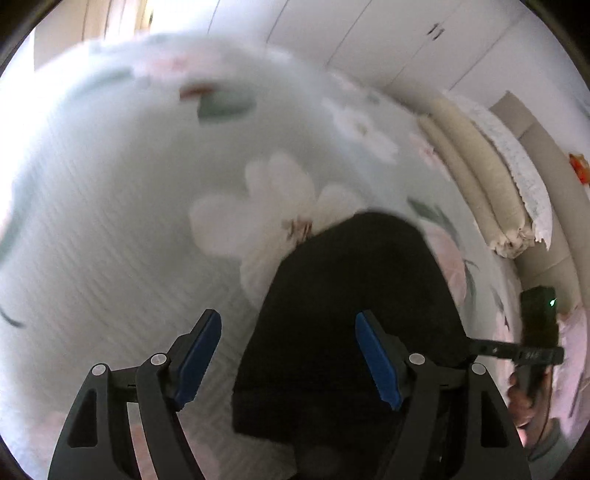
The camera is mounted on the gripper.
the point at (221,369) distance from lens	13.4 centimetres
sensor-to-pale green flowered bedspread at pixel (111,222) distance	14.0 centimetres
